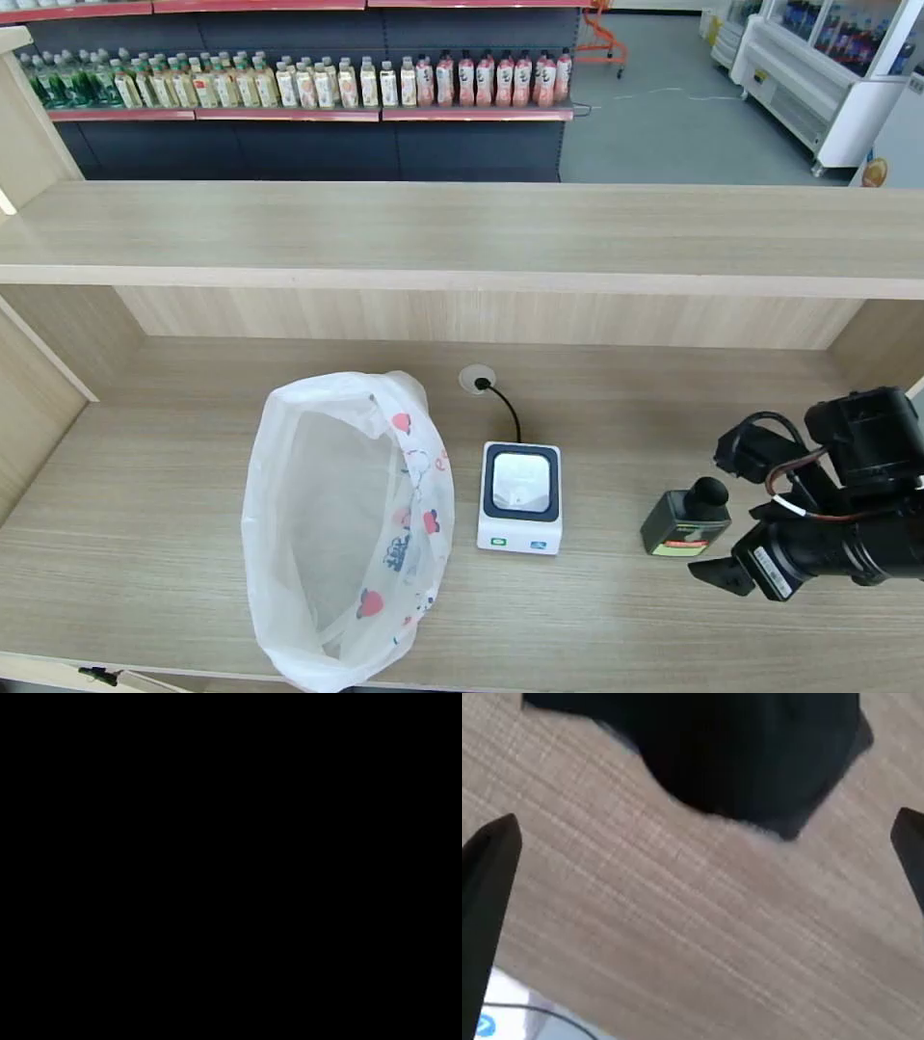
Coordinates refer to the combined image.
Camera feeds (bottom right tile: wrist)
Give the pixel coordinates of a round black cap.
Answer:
(749, 715)

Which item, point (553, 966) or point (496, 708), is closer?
point (496, 708)

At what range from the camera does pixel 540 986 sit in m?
0.228

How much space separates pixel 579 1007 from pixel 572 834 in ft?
0.285

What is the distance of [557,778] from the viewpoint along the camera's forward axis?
19.9cm

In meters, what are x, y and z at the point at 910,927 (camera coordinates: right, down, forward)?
(0.099, 0.028, 0.225)

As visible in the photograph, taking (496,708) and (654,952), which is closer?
(496,708)

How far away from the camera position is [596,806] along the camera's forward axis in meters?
0.203

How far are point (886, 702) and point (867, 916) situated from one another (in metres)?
0.093

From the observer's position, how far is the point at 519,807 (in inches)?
7.93

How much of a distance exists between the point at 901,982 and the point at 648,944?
122 mm

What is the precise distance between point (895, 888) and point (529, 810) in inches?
6.52

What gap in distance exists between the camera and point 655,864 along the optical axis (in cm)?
21.2

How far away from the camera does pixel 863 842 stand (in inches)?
8.35

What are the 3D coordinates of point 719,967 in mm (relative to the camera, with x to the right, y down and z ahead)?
(12, 48, 228)

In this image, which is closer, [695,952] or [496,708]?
[496,708]

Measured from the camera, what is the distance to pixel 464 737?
0.192m

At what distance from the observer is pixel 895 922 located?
0.224 m
